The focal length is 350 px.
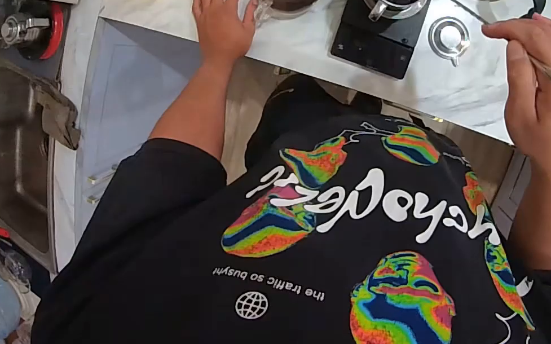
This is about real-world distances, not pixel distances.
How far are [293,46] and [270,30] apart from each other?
0.164 feet

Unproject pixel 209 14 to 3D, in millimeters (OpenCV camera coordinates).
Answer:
(-117, -262, 540)

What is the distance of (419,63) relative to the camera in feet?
1.718

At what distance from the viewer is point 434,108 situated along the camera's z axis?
548mm

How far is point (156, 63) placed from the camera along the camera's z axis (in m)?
0.971

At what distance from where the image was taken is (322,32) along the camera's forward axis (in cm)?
54.2

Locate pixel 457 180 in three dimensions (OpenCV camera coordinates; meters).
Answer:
(0.193, 0.014, 0.336)

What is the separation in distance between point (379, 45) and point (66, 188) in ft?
2.528

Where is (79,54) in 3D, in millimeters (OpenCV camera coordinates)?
(-442, -239, 647)

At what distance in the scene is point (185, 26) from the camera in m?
0.585

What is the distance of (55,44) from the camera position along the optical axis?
630mm

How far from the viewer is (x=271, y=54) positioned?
1.866 feet

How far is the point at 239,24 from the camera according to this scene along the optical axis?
53.9 centimetres

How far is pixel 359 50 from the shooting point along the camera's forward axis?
528mm
